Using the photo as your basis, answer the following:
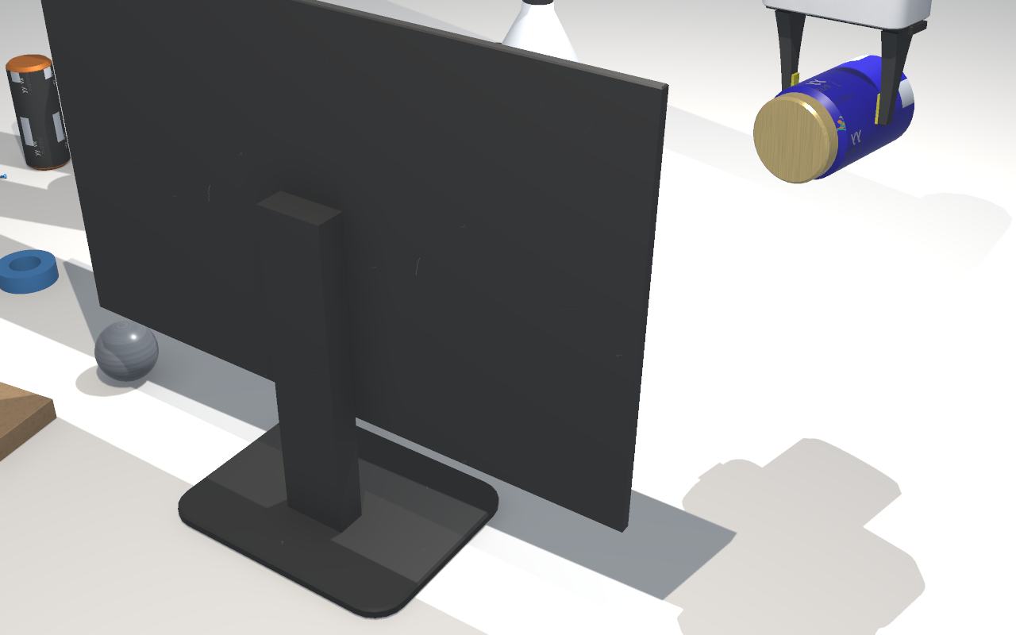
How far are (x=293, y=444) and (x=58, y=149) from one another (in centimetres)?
75.5

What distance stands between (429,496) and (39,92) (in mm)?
798

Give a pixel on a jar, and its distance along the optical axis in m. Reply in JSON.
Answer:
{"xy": [829, 121], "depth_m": 0.845}

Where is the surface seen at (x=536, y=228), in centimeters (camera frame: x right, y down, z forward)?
(1.7, -5.4, 72.6)

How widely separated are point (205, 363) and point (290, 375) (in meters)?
0.29

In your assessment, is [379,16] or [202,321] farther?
[202,321]

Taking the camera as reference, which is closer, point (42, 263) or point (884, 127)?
point (884, 127)

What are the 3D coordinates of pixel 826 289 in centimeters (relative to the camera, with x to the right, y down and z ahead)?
(34.0, -3.0, 128.4)

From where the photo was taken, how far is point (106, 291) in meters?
1.02

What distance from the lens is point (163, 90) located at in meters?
0.86

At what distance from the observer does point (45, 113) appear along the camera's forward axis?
145.8cm

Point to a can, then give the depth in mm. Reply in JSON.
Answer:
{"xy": [38, 111], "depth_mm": 1452}

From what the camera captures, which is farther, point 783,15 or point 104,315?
point 104,315

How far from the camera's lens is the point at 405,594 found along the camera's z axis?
88.3cm

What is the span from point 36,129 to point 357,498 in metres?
0.78

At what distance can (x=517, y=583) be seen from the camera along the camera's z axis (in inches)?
35.79

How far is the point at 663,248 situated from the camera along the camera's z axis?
1.35 m

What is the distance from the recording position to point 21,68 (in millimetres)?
1424

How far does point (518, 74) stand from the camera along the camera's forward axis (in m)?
0.68
